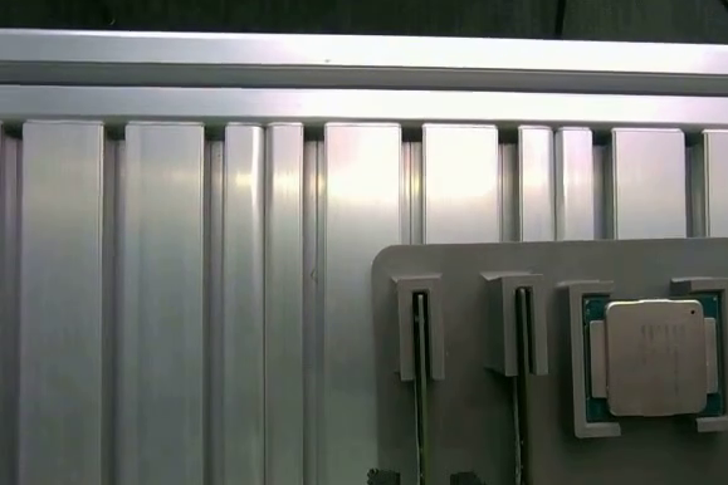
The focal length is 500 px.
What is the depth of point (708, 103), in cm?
20.8
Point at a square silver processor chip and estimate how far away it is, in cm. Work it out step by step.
Location: (655, 337)
Edge pixels: (654, 300), (658, 415)
Size in pixels = sqrt((658 - 654)^2 + (415 - 300)^2) = 115 px
Physical size ≈ 4.3 cm
Depth = focal length * physical size / size in pixels = 500 * 4.3 / 115 = 18.7 cm
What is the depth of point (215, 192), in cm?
20.1
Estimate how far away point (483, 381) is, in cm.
19.2
